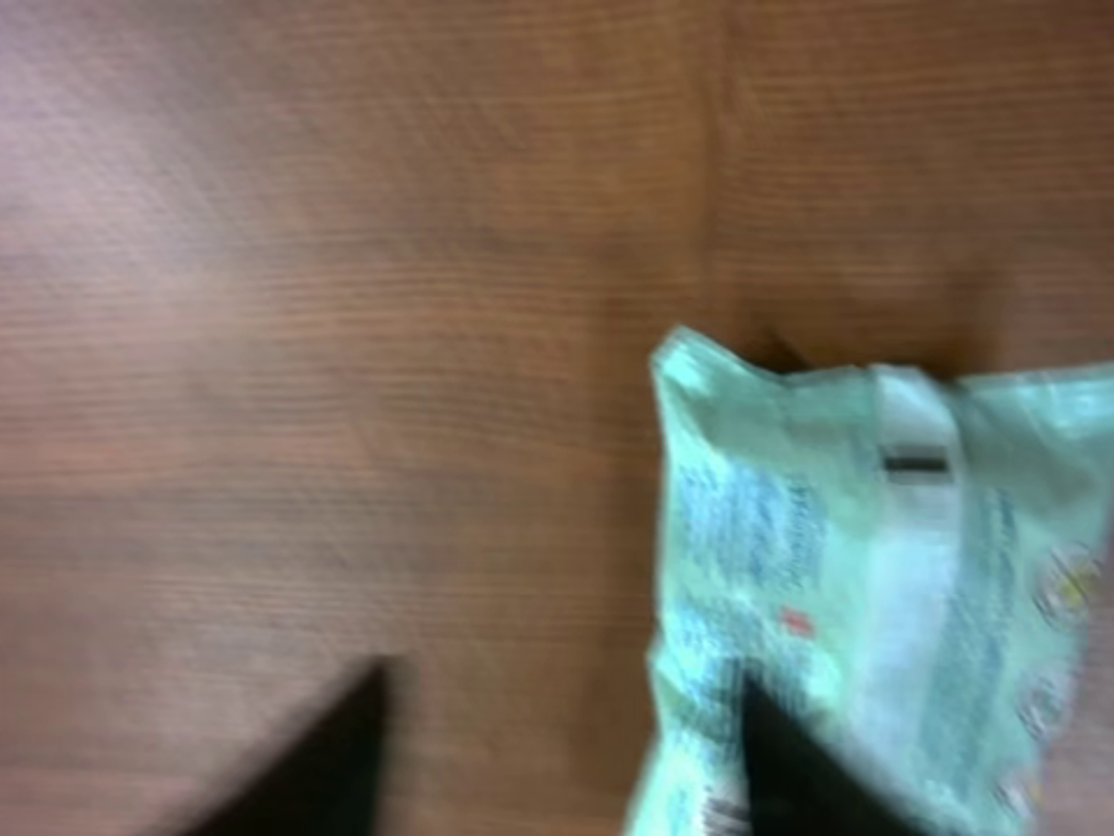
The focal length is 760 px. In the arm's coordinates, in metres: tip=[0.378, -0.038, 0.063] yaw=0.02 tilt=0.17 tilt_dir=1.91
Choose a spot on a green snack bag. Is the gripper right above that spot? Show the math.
Green snack bag: pixel (890, 502)
Spot straight below the gripper: (581, 486)
Error right in the image ≈ 0.056 m
Error up in the image ≈ 0.009 m (measured parallel to the ground, though from here the point appears below the landing spot)
Image right, in the arm's axes = (cos(yaw), sin(yaw)) = (cos(0.02), sin(0.02)) = (1.000, 0.020)
Image up, in the arm's axes = (-sin(yaw), cos(yaw)) = (-0.020, 1.000)
Move = error right × image right + error up × image up = 0.056 × (1.000, 0.020) + 0.009 × (-0.020, 1.000) = (0.056, 0.010) m
New position = tip + move = (0.378, -0.038) + (0.056, 0.010) = (0.434, -0.028) m
Distance to move = √(0.056² + 0.010²) = 0.057 m
Lined up (within 0.02 m)? 0.057 ≥ 0.02, so no
